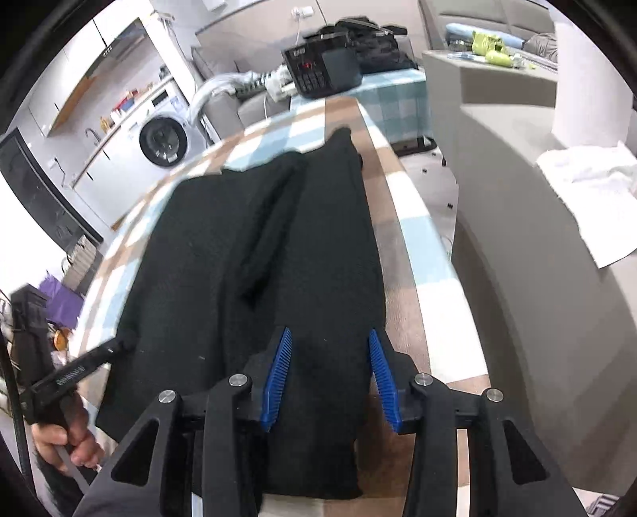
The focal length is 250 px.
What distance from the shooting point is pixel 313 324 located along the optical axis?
123 mm

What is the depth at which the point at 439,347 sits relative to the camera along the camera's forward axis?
4.13 inches

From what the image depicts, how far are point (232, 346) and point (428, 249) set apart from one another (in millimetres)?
131

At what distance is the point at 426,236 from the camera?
0.144m

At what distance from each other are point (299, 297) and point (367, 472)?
0.100 metres

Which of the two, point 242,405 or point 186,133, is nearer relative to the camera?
point 242,405

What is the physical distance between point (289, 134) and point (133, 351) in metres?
0.366

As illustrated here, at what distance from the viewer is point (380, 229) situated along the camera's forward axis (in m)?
0.161

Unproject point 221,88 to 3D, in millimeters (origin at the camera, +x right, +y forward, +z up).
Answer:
(-692, 1129, 1204)

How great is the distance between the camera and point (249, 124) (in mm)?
1337

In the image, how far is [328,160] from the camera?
0.201m

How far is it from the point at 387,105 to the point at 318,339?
957mm

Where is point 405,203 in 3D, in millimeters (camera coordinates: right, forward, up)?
(56, 167, 51)

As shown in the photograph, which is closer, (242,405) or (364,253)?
(242,405)

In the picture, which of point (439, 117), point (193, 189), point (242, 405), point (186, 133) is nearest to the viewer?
point (242, 405)

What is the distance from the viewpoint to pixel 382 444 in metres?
0.090

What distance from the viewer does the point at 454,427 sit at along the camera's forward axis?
0.149 ft
